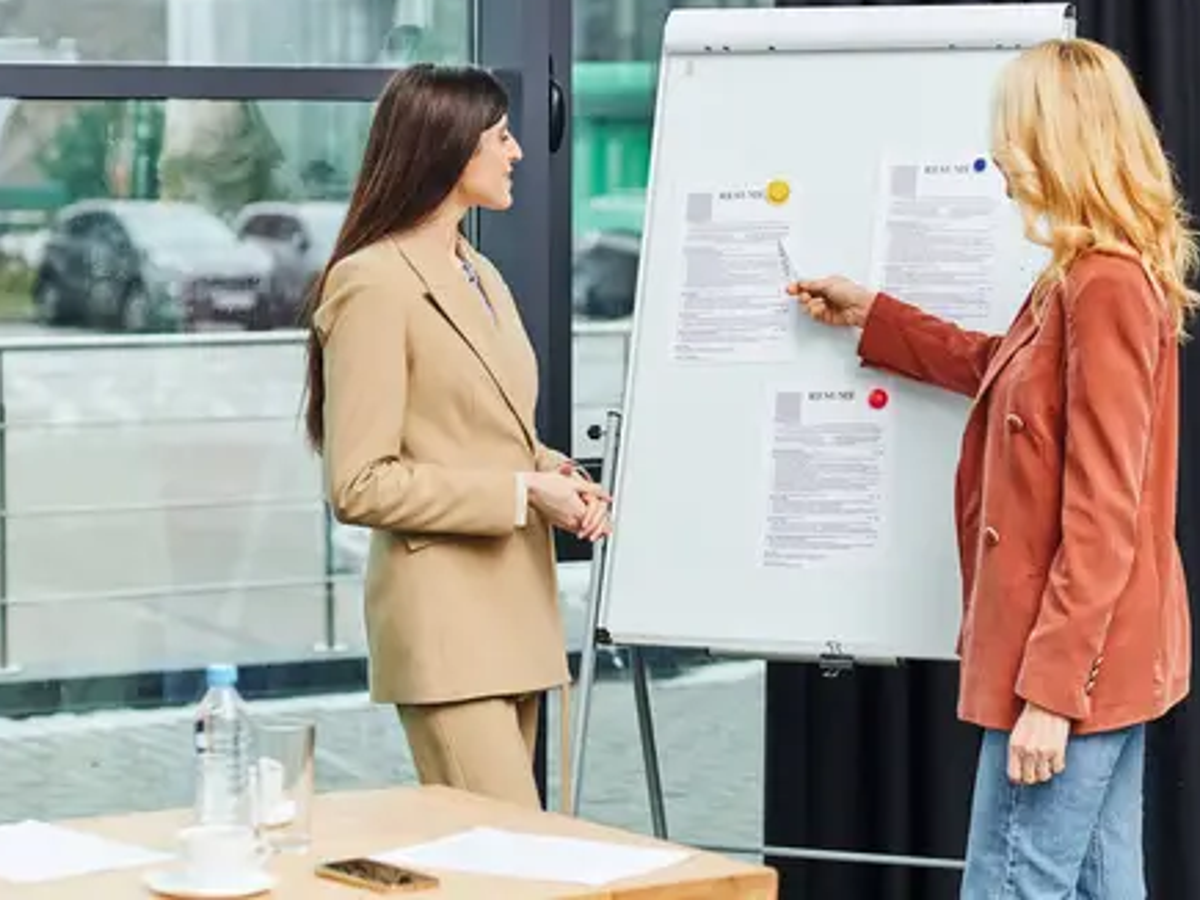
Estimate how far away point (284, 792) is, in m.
3.848
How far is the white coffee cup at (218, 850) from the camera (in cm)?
355.1
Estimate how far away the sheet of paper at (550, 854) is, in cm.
383.4
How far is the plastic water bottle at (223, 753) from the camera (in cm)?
382.8
